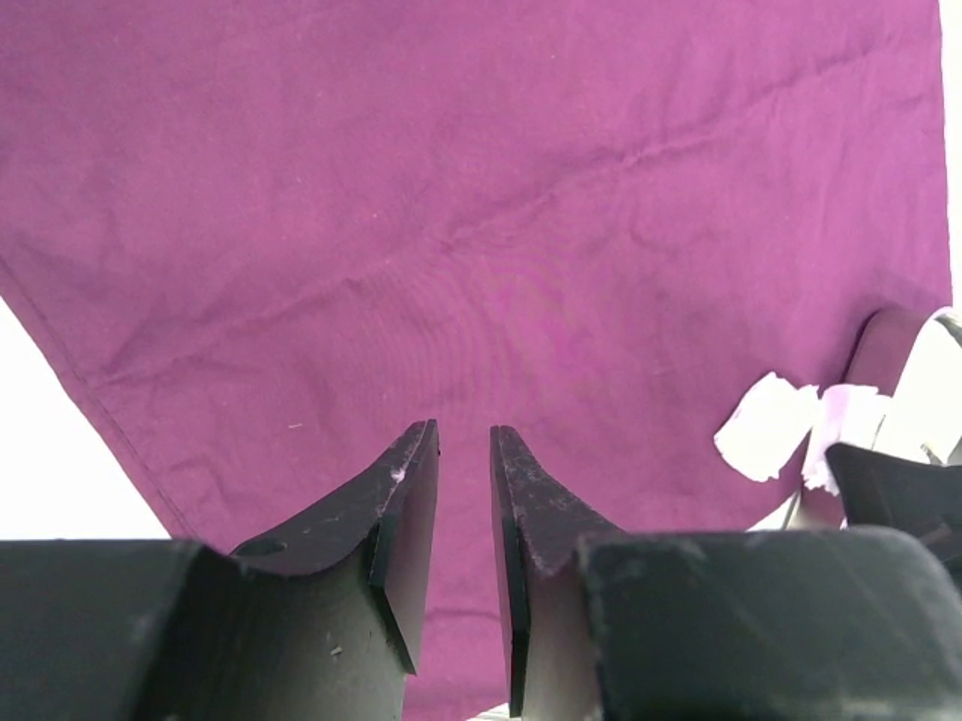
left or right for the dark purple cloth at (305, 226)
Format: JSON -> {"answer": "left"}
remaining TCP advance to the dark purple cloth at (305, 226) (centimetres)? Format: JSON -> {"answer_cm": 15.3}
